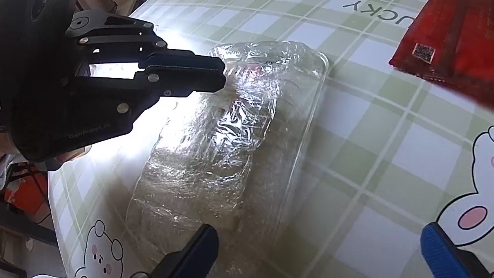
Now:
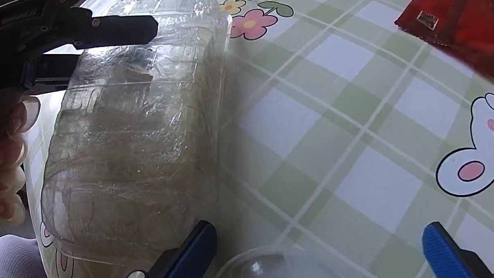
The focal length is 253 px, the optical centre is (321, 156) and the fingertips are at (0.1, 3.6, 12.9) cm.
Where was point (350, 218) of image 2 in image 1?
out of view
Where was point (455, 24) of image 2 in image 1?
[453, 53]
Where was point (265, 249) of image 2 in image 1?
out of view
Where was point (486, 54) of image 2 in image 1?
[487, 82]
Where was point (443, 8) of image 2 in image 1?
[439, 36]
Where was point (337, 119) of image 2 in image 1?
[334, 182]
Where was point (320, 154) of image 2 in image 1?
[320, 219]
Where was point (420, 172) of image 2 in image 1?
[419, 228]
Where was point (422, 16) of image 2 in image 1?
[418, 50]
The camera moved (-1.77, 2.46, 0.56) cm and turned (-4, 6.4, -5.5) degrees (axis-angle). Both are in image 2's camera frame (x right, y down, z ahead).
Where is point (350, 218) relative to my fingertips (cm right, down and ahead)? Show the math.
In image 1: out of view, so can't triangulate
Estimated depth ≈ 11.7 cm
Right of the camera = (x − centre x) × depth / focal length = (350 − 321) × 11.7 / 253 = 1.3 cm
Down from the camera = (y − centre y) × depth / focal length = (218 − 156) × 11.7 / 253 = 2.9 cm
From the fingertips = (right, down, depth) − fingertips = (1.3, 2.9, 11.7) − (0.1, 3.6, 12.9) = (1.2, -0.7, -1.2) cm
Between the fingers? yes
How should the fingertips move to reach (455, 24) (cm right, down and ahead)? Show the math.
In image 1: (453, 53)
Lens distortion: too large to triangulate
Estimated depth ≈ 16.1 cm
Right of the camera ≈ 10.8 cm
Down from the camera ≈ -10.5 cm
From the fingertips = (right, down, depth) − fingertips = (10.8, -10.5, 16.1) − (0.1, 3.6, 12.9) = (10.7, -14.1, 3.2) cm
Between the fingers? no
